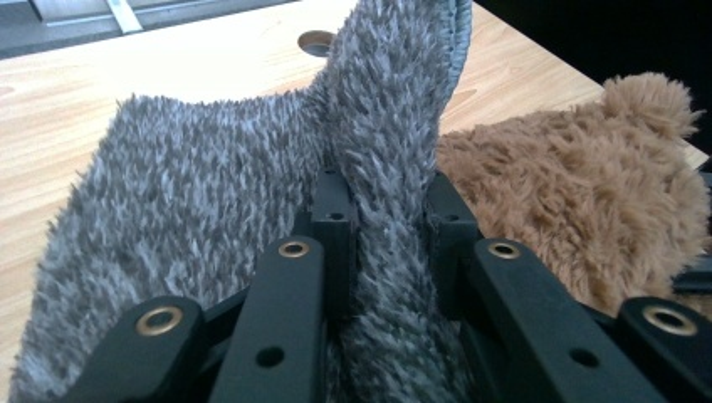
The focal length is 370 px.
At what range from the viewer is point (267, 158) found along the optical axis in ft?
0.486

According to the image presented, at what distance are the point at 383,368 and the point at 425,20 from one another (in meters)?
0.093

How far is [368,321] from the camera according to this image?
0.277ft

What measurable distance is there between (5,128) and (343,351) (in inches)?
12.26

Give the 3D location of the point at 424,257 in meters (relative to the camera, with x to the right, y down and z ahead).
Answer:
(0.017, 0.014, 0.090)

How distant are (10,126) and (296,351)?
324 mm

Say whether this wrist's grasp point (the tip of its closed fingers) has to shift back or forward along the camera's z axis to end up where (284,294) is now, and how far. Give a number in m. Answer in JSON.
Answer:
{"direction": "back", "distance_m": 0.044}

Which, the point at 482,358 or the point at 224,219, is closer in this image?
the point at 482,358

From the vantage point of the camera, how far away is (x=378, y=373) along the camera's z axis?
0.267ft

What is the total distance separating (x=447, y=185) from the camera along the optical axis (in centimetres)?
10.0

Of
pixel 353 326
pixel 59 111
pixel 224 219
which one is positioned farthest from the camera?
pixel 59 111

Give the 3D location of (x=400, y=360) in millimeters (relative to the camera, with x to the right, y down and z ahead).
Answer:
(10, 35, 81)

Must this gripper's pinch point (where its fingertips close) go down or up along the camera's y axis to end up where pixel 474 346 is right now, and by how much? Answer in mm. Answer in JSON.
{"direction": "down", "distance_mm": 34}

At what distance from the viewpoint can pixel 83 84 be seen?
293 millimetres

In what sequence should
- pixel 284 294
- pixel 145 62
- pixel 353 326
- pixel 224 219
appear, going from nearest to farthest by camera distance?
pixel 284 294, pixel 353 326, pixel 224 219, pixel 145 62

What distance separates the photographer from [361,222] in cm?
9.2

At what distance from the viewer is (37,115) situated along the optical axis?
10.56 inches

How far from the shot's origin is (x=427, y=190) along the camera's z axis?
98 millimetres

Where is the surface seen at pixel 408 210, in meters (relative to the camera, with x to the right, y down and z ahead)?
(0.013, 0.002, 0.093)

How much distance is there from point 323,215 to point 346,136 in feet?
0.085

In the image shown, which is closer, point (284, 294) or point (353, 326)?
point (284, 294)

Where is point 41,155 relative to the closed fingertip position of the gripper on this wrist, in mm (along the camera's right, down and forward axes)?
(-221, -27, 141)

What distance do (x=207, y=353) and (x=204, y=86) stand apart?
0.298 metres

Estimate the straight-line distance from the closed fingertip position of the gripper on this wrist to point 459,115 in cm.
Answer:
26.2

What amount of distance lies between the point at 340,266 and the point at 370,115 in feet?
0.138

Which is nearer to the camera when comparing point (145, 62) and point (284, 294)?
point (284, 294)

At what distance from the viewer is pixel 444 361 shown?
0.081 m
